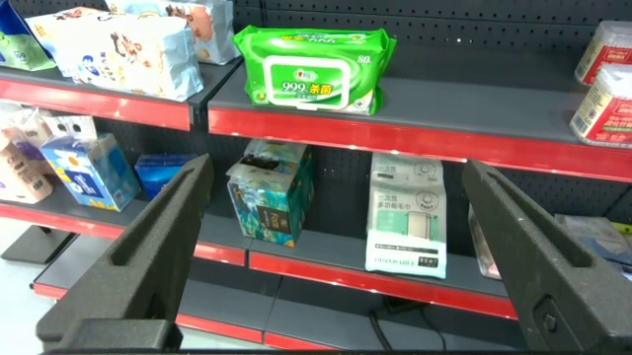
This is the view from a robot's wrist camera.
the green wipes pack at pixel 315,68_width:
106 millimeters.
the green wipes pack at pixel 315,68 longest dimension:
179 millimeters.
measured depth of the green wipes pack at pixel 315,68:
415 millimeters.
